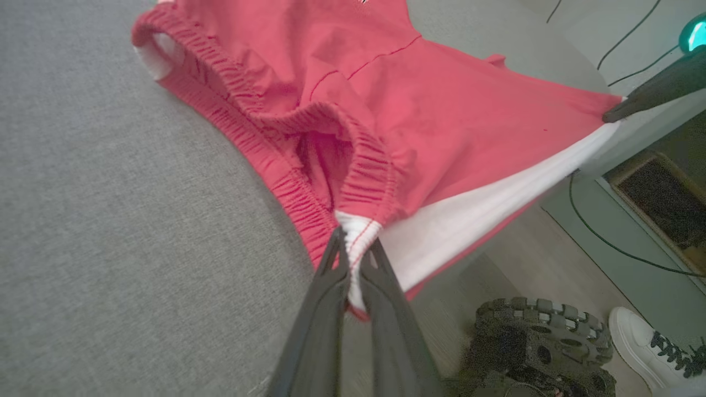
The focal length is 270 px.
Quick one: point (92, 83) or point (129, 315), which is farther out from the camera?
point (92, 83)
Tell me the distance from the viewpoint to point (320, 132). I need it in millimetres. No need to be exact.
about 163mm
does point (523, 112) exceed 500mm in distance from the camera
no
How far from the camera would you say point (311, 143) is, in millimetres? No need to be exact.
about 162mm
